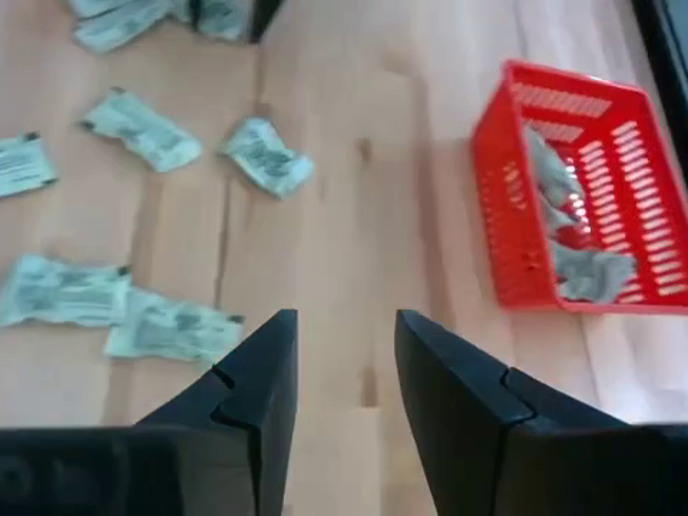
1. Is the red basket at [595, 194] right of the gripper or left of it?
Right
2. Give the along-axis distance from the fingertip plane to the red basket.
0.222 meters
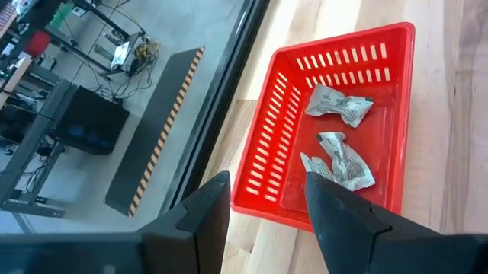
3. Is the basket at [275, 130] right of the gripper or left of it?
Right
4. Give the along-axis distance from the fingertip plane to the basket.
0.121 meters
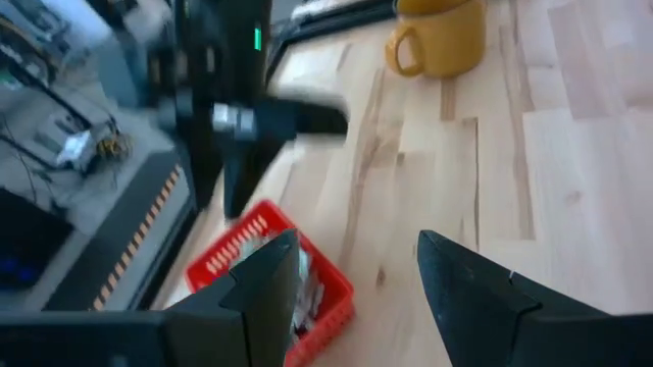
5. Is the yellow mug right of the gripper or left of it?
Right
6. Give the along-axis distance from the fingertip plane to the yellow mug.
0.335 meters
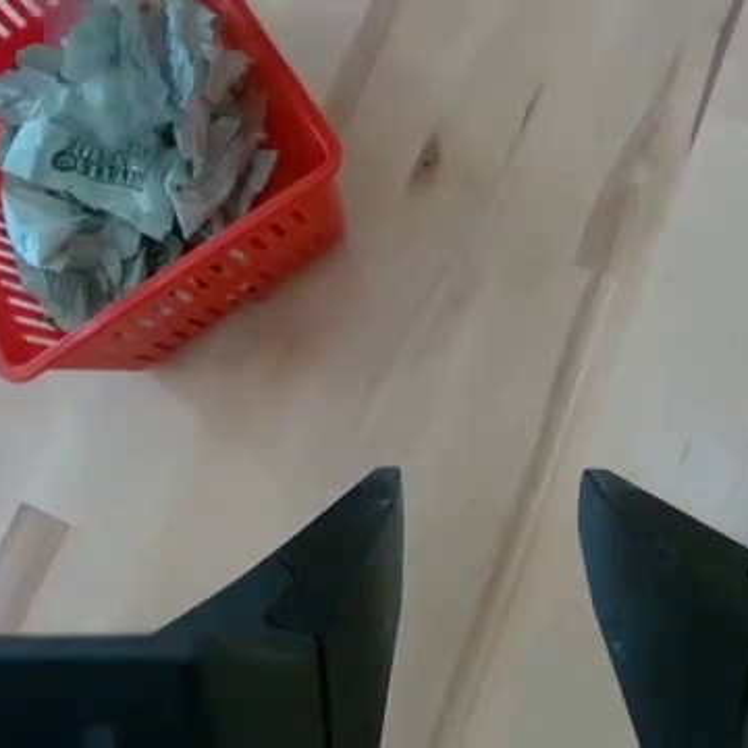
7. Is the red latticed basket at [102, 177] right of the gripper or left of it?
Left
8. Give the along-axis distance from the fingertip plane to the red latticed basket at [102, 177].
0.130 meters
